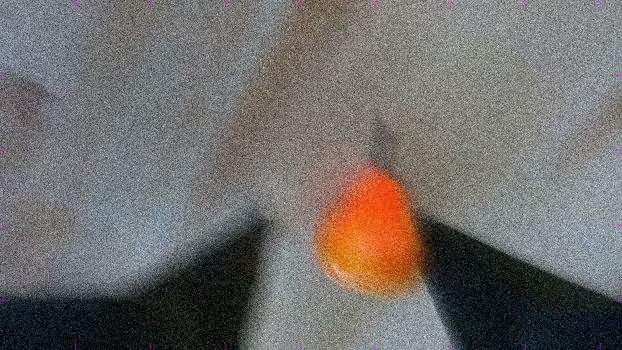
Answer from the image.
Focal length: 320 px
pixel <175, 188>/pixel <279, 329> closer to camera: pixel <175, 188>
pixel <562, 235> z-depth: 12.4 cm
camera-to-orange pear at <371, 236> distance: 8.8 cm
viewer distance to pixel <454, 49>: 8.8 cm
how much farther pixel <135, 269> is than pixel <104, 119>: 2.3 cm
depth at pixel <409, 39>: 8.5 cm
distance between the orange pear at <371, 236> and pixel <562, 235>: 9.1 cm
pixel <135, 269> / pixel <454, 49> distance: 12.3 cm
